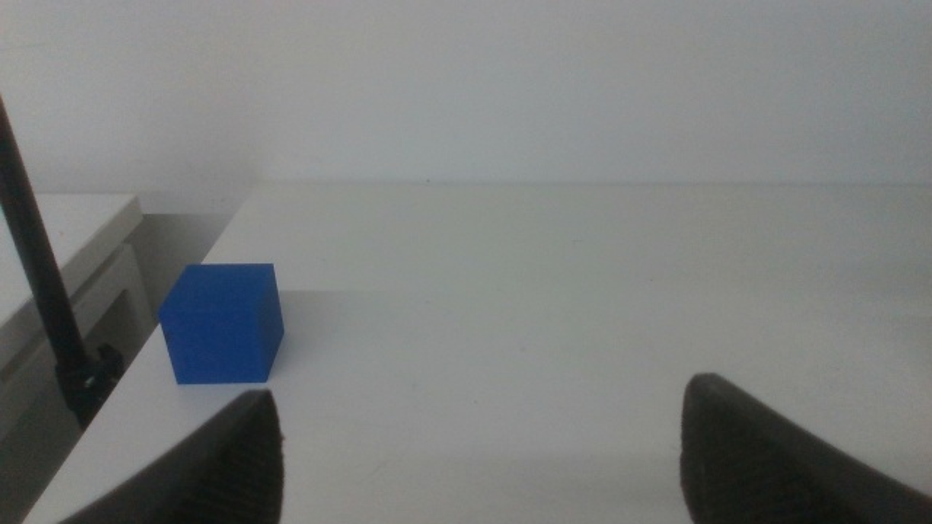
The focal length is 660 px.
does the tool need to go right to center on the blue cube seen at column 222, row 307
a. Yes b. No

b

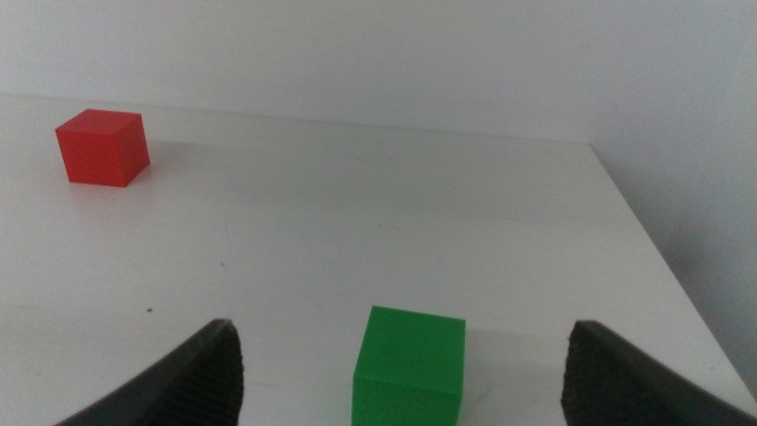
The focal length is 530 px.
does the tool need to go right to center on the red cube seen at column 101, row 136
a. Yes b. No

b

